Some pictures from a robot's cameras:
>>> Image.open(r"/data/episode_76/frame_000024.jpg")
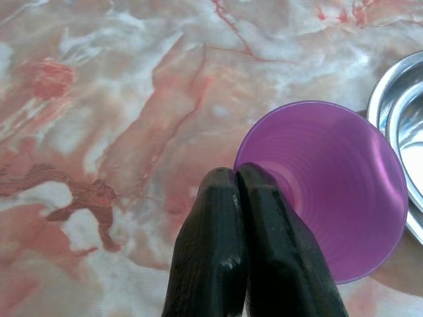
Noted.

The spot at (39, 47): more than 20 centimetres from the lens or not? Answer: yes
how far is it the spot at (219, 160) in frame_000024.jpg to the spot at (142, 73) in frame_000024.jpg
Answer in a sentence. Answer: It comes to 10.6 centimetres.
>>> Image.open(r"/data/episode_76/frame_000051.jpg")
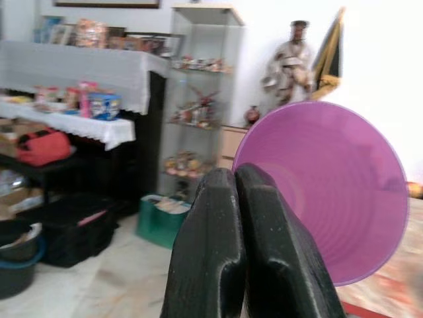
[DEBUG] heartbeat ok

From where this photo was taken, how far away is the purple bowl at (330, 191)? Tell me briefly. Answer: Depth: 14.5 centimetres.
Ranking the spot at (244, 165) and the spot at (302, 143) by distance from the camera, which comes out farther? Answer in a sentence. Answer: The spot at (302, 143) is further away.
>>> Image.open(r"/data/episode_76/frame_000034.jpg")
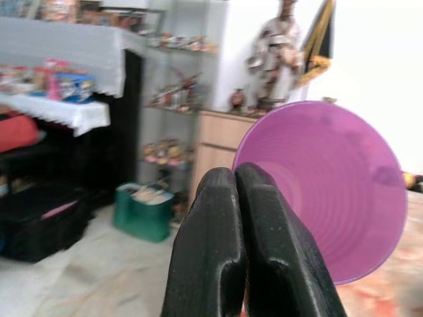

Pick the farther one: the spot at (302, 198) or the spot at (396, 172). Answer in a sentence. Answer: The spot at (302, 198) lies farther out.
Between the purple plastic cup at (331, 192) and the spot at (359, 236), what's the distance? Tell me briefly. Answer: Looks like 2.9 centimetres.
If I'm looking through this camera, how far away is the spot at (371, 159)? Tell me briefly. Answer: Looks like 13.1 centimetres.
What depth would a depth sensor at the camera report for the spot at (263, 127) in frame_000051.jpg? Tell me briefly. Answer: Around 12.5 centimetres.
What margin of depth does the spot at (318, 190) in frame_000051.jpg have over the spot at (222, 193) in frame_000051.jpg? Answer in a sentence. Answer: It's 7.9 centimetres deeper.
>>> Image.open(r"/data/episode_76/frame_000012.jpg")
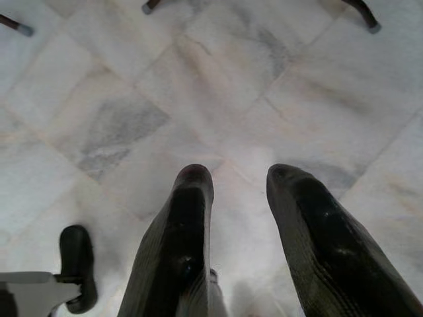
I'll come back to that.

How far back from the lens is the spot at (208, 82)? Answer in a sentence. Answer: That's 70.8 centimetres.
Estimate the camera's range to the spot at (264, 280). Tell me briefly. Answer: Estimated at 63.2 centimetres.
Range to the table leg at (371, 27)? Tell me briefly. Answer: About 72.6 centimetres.
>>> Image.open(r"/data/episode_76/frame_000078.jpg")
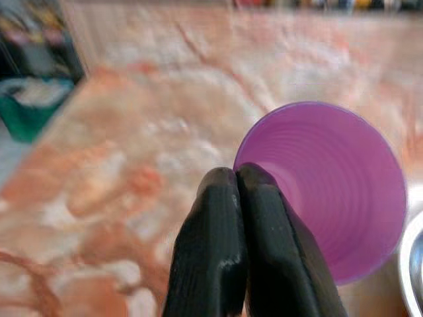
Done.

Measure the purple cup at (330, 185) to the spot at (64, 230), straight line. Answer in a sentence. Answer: It's about 24.1 centimetres.
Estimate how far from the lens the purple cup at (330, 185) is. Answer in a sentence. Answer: Its depth is about 14.5 centimetres.
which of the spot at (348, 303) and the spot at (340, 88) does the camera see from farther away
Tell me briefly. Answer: Farther: the spot at (340, 88)
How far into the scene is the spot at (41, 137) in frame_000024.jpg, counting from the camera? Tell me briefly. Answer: Depth: 20.8 centimetres.
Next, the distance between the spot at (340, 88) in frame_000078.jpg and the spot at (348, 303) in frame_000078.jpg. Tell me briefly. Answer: Estimated: 36.6 centimetres.
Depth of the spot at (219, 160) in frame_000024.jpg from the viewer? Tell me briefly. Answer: Estimated at 20.5 centimetres.
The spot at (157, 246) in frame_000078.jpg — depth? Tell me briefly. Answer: Looks like 24.8 centimetres.
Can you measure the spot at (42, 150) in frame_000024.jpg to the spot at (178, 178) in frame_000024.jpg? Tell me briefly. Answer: About 10.6 centimetres apart.
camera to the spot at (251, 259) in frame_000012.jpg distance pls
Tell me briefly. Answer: 63.9 centimetres, roughly.
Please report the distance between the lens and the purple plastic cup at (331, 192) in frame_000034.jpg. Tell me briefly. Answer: 14.8 centimetres from the camera.
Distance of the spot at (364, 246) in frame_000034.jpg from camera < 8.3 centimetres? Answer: no
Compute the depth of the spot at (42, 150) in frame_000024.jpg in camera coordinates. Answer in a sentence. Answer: It's roughly 20.4 centimetres from the lens.
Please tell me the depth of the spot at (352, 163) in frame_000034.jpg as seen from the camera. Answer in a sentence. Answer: It's roughly 13.9 centimetres from the lens.
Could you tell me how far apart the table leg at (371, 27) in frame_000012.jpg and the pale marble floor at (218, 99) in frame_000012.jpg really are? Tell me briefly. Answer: Somewhere around 46.8 centimetres.
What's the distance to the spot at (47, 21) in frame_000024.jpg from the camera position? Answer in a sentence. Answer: The camera is 25.6 centimetres from the spot at (47, 21) in frame_000024.jpg.
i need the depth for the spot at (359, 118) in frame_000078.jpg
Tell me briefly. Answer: Looks like 11.8 centimetres.
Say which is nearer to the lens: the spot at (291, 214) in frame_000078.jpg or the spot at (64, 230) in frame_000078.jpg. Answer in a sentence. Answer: The spot at (291, 214) in frame_000078.jpg is closer to the camera.
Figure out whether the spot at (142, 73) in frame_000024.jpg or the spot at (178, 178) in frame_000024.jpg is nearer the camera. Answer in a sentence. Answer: It looks like the spot at (178, 178) in frame_000024.jpg is nearer.
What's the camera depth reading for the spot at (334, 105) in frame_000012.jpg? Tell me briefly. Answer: 69.8 centimetres, roughly.
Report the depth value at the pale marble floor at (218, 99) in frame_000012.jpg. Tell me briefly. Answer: 70.0 centimetres, roughly.
